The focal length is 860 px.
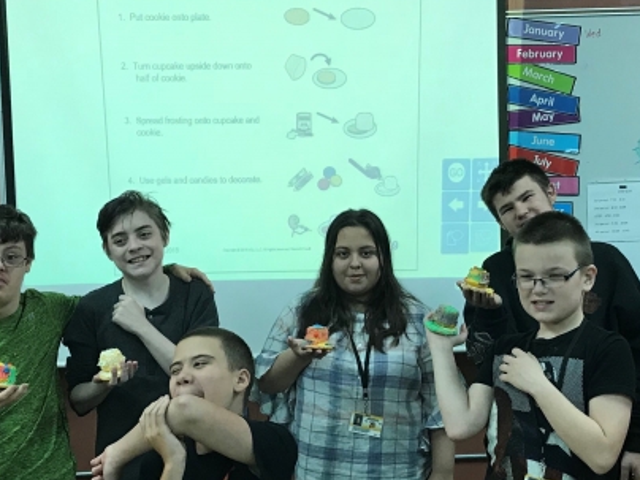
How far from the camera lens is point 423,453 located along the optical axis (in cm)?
244

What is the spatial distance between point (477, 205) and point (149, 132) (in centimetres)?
131

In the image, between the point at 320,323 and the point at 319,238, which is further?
the point at 319,238

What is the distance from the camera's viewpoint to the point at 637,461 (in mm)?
2267

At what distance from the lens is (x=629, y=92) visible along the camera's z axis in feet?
11.3

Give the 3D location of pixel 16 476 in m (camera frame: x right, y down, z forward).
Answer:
(-0.78, 0.61, 2.24)

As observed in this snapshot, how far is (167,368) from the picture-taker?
7.55ft

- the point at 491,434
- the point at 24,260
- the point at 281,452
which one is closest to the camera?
the point at 281,452

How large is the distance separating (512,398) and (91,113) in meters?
2.13

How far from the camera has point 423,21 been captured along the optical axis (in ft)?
11.0

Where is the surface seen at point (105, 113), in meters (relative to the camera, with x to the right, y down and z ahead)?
(-0.83, -0.49, 3.35)

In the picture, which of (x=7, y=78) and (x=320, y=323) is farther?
(x=7, y=78)

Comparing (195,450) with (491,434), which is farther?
(491,434)

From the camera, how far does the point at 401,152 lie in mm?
3382

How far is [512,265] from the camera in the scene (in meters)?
2.48

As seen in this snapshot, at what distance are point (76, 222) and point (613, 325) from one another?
6.69 ft

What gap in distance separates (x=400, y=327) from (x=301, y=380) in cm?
33

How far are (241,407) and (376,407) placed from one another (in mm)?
531

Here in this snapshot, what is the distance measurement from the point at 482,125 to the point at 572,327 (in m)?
1.63

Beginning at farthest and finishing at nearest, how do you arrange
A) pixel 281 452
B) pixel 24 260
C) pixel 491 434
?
pixel 491 434 → pixel 24 260 → pixel 281 452

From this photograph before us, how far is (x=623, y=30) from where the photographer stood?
135 inches

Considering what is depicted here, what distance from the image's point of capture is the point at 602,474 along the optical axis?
179 cm

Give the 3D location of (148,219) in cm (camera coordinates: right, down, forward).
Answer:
(-48, -6, 241)
